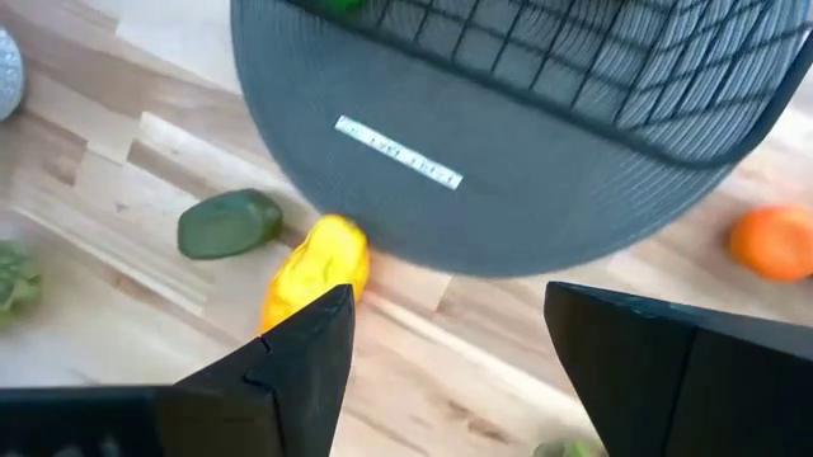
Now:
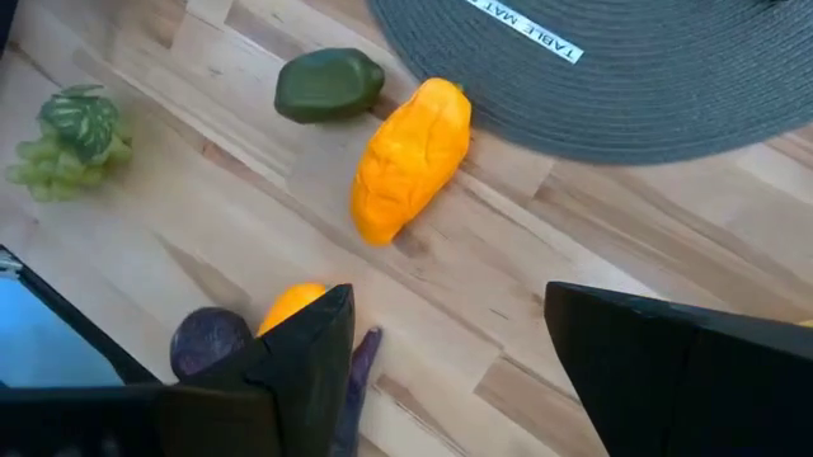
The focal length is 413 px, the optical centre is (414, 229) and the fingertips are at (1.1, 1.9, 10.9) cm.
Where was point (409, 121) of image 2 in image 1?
[306, 262]
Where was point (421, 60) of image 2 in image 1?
[317, 190]
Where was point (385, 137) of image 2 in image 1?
[285, 278]
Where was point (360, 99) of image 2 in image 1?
[259, 239]
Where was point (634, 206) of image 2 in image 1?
[526, 312]
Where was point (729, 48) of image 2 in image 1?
[584, 172]
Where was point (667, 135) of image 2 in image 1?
[544, 247]
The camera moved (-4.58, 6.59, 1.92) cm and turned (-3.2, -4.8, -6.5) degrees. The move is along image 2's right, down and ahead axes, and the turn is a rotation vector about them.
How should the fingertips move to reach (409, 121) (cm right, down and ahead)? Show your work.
Match in image 1: (306, 262)
Lens distortion: small
Without the rotation = (306, 262) rotated by (3.2, 4.8, 6.5) degrees = (341, 228)
Disparity in y = 228 - 121 = 107 px
Pixels from centre = 228 - 229 = -1 px
Depth = (focal length * move down - pixels from centre * move ahead) / disparity = (413 * 6.59 - (-1) * 1.92) / 107 = (2721.67 - (-1.92)) / 107 = 2723.59 / 107 = 25.5 cm
Right of the camera = (x - centre x) * depth / focal length = (409 - 414) * 25.5 / 413 = -0.3 cm
Down from the camera = (y - centre y) * depth / focal length = (121 - 229) * 25.5 / 413 = -6.7 cm
Offset = (right, down, depth) - fingertips = (-0.3, -6.7, 25.5) - (1.1, 1.9, 10.9) = (-1.4, -8.6, 14.6) cm
Would the fingertips close on that exact spot? no
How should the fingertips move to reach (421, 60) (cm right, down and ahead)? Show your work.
Match in image 1: (317, 190)
Lens distortion: small
Without the rotation = (317, 190) rotated by (3.2, 4.8, 6.5) degrees = (359, 159)
Disparity in y = 159 - 60 = 99 px
Pixels from centre = 159 - 229 = -70 px
Depth = (focal length * move down - pixels from centre * move ahead) / disparity = (413 * 6.59 - (-70) * 1.92) / 99 = (2721.67 - (-134.4)) / 99 = 2856.07 / 99 = 28.8 cm
Right of the camera = (x - centre x) * depth / focal length = (421 - 414) * 28.8 / 413 = 0.5 cm
Down from the camera = (y - centre y) * depth / focal length = (60 - 229) * 28.8 / 413 = -11.8 cm
Offset = (right, down, depth) - fingertips = (0.5, -11.8, 28.8) - (1.1, 1.9, 10.9) = (-0.6, -13.7, 17.9) cm
Would the fingertips close on that exact spot? no
